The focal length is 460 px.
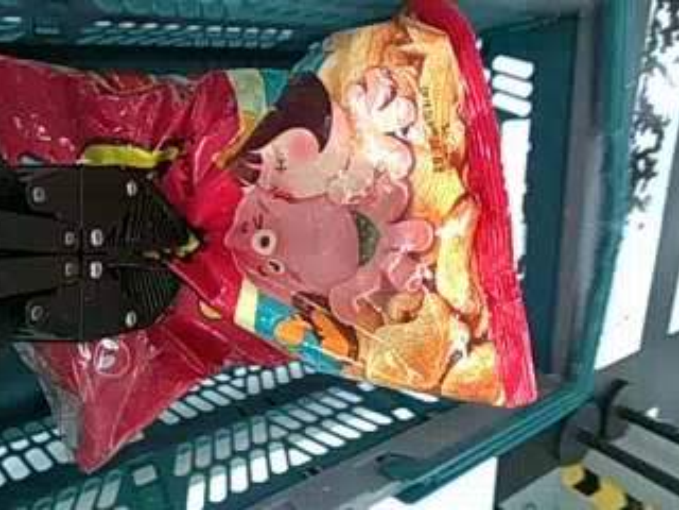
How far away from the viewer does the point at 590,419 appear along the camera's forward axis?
7.209 ft

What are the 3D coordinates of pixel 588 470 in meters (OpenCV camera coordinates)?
(1.185, 1.027, 2.198)

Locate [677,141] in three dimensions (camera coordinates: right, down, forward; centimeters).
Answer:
(157.9, -53.2, 215.7)

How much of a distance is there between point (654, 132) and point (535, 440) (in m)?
1.457

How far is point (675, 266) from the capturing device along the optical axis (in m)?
2.446

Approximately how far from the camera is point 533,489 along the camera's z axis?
2146mm

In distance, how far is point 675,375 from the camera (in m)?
2.785

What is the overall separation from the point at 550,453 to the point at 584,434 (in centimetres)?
18.1

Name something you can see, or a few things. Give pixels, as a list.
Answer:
- orange-and-red snack bag [391,224]

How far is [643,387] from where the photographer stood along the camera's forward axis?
8.447ft

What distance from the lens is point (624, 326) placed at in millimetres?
2280

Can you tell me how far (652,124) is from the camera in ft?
6.554

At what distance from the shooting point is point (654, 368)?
2.586 m
